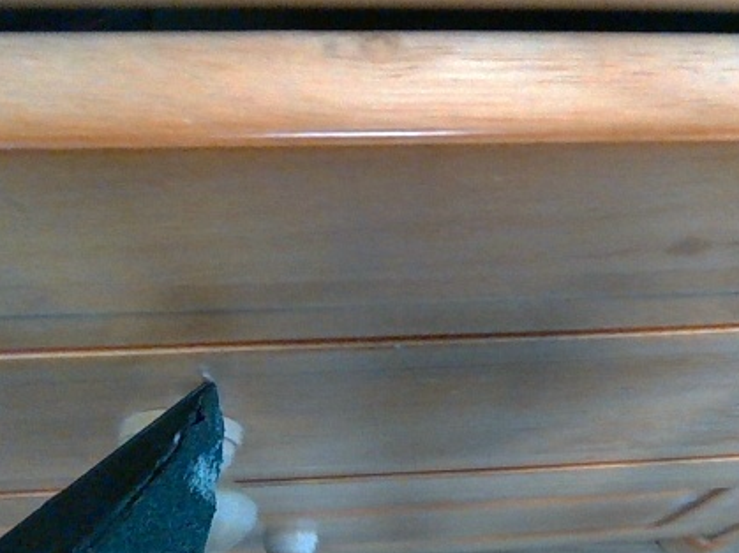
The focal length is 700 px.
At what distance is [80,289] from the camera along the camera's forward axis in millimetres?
93

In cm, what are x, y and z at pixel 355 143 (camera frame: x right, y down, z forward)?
(-0.1, -1.3, 7.0)

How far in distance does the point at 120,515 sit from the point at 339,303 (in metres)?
0.04

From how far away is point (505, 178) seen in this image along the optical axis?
73mm

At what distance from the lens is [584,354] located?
0.371 ft

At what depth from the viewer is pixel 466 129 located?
0.07 metres

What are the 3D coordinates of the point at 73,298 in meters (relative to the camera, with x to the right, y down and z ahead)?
(-0.038, 0.003, 0.095)

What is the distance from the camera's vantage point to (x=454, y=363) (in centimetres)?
11.3

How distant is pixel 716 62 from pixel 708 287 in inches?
1.46

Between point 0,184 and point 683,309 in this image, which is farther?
point 683,309

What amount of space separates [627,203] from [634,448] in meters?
0.11

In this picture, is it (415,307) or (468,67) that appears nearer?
(468,67)

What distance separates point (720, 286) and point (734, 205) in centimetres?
2.0

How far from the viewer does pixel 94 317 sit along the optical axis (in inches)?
3.91

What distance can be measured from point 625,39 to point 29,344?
9.0cm

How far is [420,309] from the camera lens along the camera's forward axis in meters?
0.10

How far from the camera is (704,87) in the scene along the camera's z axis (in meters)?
0.07

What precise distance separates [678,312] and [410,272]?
0.04 metres

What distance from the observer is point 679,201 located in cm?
7.6

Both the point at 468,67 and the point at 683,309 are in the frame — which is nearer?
the point at 468,67

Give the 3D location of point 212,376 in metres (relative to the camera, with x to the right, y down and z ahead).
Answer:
(-0.025, 0.016, 0.118)
